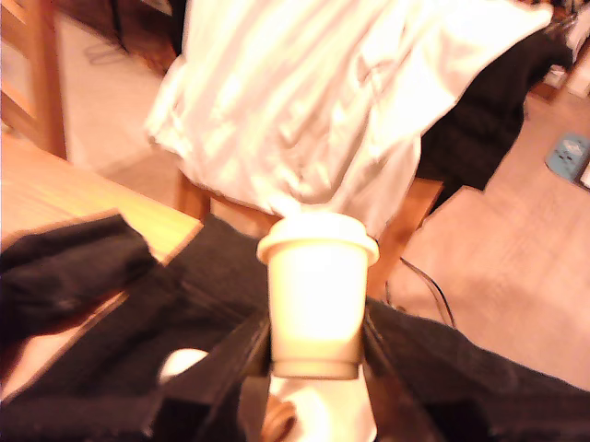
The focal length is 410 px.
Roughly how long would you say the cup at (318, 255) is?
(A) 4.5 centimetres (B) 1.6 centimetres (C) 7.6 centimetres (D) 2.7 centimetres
A

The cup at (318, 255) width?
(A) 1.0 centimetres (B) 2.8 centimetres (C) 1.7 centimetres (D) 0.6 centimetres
B

